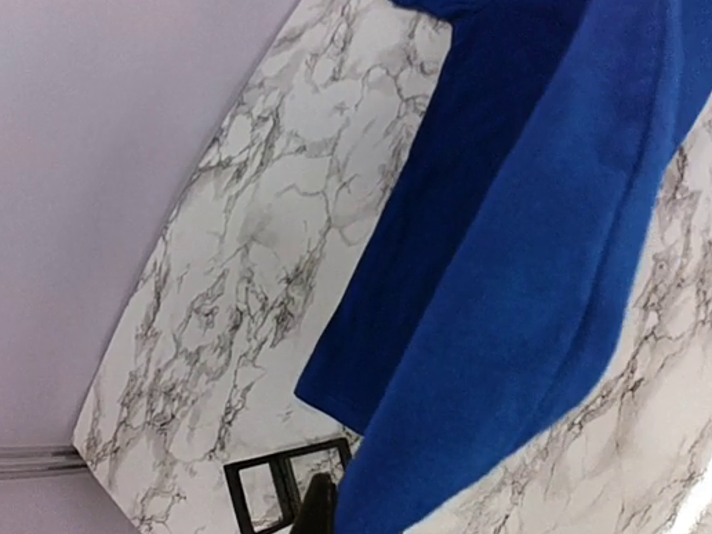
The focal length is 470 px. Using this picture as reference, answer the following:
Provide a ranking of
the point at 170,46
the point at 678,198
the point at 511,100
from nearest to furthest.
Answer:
1. the point at 678,198
2. the point at 511,100
3. the point at 170,46

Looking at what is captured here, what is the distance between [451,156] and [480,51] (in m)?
0.118

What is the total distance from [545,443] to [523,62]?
338 millimetres

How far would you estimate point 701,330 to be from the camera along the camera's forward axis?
0.984 feet

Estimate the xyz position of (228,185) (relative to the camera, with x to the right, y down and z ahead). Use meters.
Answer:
(-0.143, -0.091, 0.508)

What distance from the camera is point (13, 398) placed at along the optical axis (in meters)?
0.446

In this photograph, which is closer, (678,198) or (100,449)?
(678,198)

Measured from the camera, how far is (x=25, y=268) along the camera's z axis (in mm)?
408

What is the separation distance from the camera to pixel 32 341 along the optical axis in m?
0.446

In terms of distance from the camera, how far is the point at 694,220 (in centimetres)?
31.7

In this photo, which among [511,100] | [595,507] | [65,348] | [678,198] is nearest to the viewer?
[595,507]

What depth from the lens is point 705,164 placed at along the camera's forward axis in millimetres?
319

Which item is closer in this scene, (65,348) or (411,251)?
(411,251)

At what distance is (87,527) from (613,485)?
1.900ft

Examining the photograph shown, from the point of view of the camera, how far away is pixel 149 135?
0.468 meters

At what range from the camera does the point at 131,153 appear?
1.514 feet

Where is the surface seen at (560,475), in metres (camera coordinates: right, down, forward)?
(0.161, 0.164, 0.322)

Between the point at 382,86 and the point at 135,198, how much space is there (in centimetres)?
30.0

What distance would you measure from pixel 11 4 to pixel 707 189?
61.0 cm

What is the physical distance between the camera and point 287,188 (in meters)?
0.474

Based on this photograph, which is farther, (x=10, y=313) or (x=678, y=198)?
(x=10, y=313)

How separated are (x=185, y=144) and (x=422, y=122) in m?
0.277

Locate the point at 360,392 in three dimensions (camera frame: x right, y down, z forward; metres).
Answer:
(0.004, 0.109, 0.399)
